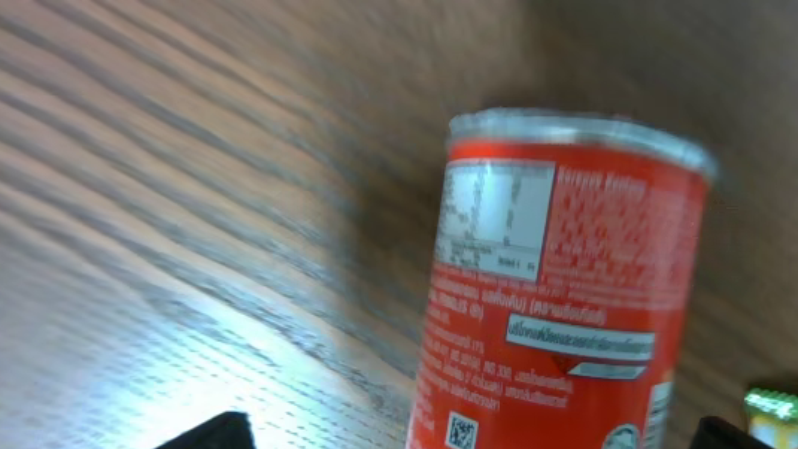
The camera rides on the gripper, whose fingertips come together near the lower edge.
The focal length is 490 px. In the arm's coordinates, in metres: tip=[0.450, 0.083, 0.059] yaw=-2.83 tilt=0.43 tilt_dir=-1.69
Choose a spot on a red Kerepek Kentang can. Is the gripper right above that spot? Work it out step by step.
Red Kerepek Kentang can: pixel (575, 188)
Spot straight below the gripper: (452, 417)
Error right in the picture ~ 0.022 m
Error up in the picture ~ 0.050 m
Picture right, in the arm's axes = (cos(yaw), sin(yaw)) = (cos(-2.83), sin(-2.83)) = (-0.952, -0.307)
Picture up, in the arm's axes = (-sin(yaw), cos(yaw)) = (0.307, -0.952)
Move = error right * picture right + error up * picture up = 0.022 * (-0.952, -0.307) + 0.050 * (0.307, -0.952) = (-0.006, -0.054) m
New position = tip + move = (0.450, 0.083) + (-0.006, -0.054) = (0.444, 0.029) m
Length of the move = sqrt((-0.006)**2 + (-0.054)**2) = 0.054 m
Lined up (within 0.02 m)? 0.054 >= 0.02, so no
